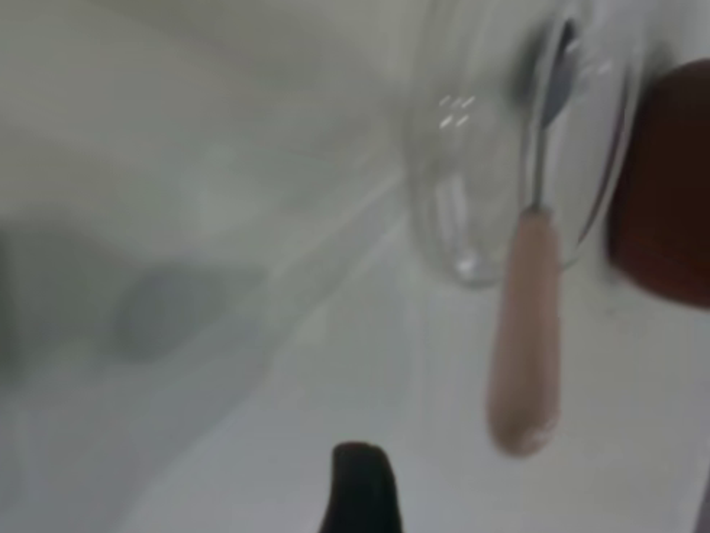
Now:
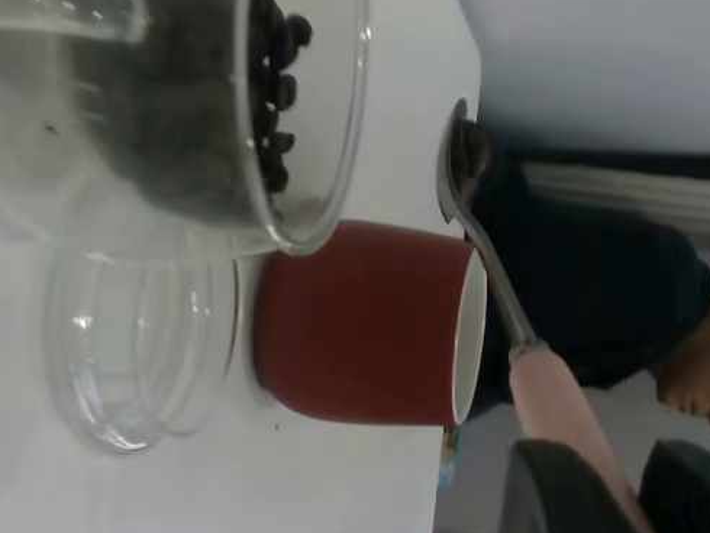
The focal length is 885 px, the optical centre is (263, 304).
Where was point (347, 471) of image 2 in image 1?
[657, 396]
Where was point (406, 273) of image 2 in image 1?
out of view
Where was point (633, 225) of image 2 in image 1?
out of view
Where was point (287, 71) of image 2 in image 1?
out of view
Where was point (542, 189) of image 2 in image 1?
out of view
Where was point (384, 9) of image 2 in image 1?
out of view
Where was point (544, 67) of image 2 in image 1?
out of view
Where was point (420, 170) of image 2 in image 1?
out of view
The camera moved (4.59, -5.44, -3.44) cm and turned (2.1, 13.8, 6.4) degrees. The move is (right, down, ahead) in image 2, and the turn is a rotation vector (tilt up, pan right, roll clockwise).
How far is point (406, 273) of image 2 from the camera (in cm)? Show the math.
In image 1: out of view, so can't triangulate
Estimated depth ≈ 35.0 cm
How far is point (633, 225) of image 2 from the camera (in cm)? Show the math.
In image 1: out of view, so can't triangulate
Estimated depth ≈ 123.5 cm
